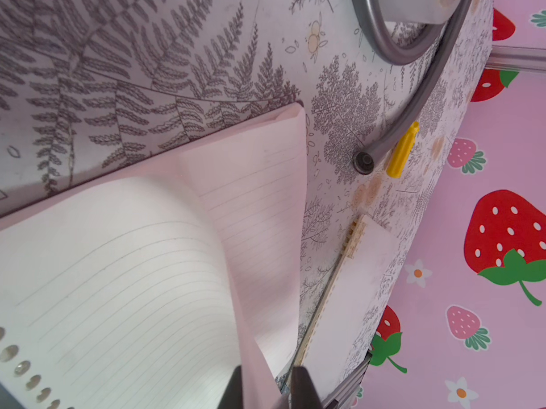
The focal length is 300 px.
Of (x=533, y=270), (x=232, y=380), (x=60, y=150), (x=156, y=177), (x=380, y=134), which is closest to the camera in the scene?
(x=232, y=380)

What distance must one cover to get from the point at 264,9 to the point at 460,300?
714 mm

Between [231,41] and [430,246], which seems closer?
[231,41]

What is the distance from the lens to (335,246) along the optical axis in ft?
1.073

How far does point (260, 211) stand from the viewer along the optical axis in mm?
199

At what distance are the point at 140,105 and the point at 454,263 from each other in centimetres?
73.1

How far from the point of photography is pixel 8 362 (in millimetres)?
115

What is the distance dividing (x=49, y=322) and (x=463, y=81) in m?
0.626

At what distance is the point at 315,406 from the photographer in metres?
0.075

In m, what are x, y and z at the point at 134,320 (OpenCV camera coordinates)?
(-0.069, 0.054, 0.150)

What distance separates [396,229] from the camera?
50.7 centimetres

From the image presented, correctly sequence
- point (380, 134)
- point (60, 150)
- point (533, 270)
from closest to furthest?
point (60, 150) < point (380, 134) < point (533, 270)

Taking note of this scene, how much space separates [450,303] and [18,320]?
2.484 ft

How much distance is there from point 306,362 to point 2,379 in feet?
1.039

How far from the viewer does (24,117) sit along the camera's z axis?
0.097 m

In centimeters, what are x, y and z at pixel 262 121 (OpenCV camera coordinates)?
(-0.6, -4.5, 17.4)

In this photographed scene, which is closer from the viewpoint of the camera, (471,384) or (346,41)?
(346,41)

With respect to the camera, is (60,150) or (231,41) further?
(231,41)

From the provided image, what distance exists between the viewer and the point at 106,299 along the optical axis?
5.29 inches

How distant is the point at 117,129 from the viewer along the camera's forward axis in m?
0.118

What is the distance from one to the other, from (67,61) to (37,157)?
1.24 inches

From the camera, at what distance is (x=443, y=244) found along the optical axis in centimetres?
68.0

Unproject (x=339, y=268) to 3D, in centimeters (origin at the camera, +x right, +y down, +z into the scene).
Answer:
(7.7, 6.9, 34.2)
